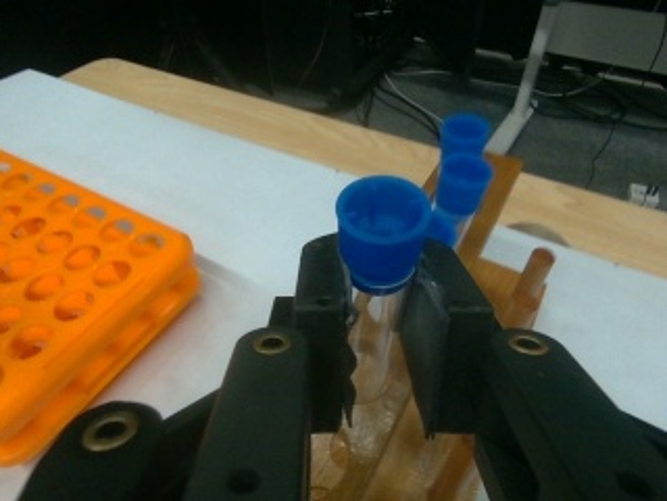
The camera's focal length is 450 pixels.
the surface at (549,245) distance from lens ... 29.6cm
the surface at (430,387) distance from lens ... 7.8cm
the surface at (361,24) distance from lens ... 160.6cm
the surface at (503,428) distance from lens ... 6.7cm
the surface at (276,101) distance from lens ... 159.4cm
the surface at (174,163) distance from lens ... 36.7cm
